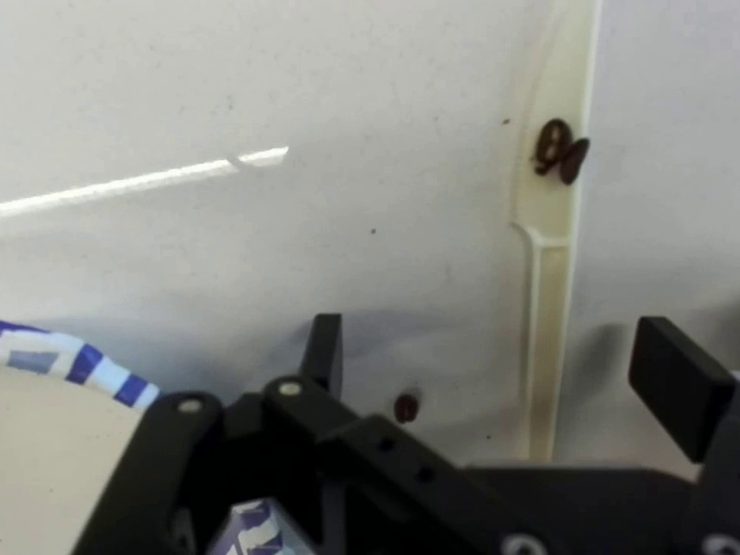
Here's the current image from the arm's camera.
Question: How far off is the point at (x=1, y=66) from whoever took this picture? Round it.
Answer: Approx. 14 centimeters

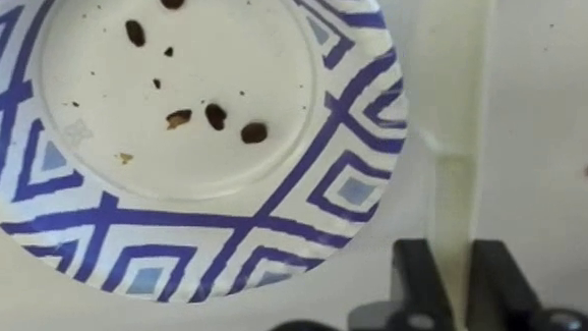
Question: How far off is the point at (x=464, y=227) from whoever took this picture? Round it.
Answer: Approx. 17 centimeters

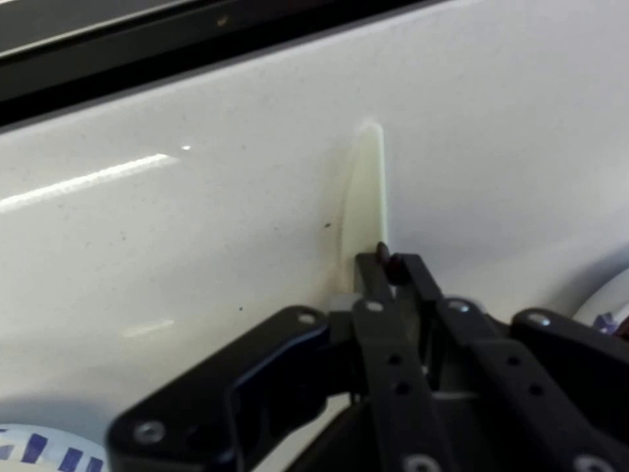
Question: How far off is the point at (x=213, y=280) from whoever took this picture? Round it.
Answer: Approx. 17 centimeters

